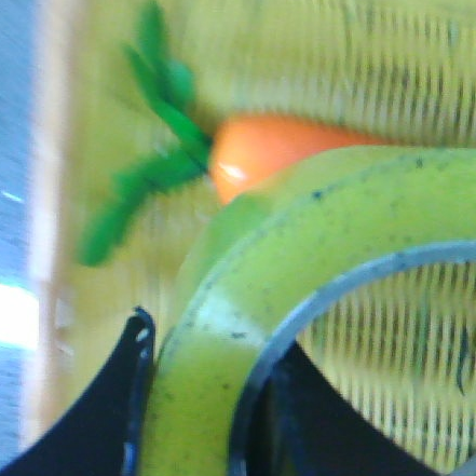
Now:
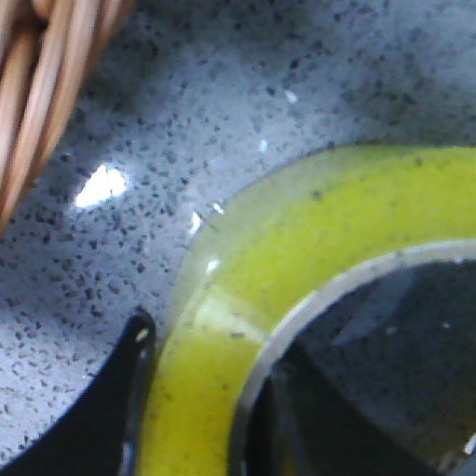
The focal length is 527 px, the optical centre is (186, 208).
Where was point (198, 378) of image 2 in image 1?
moved
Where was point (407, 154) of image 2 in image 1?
moved
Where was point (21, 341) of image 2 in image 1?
out of view
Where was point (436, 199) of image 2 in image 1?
moved
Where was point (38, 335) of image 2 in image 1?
out of view
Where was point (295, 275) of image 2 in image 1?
moved
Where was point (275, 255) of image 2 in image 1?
moved
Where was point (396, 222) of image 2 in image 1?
moved
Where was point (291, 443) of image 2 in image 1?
on the gripper
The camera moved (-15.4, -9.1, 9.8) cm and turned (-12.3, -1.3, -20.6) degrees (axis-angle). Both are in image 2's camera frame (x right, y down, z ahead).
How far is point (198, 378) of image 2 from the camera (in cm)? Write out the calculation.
In image 1: it moved, so can't triangulate
Depth ≈ 8.2 cm
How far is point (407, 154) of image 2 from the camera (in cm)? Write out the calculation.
In image 1: it moved, so can't triangulate
Depth ≈ 8.3 cm
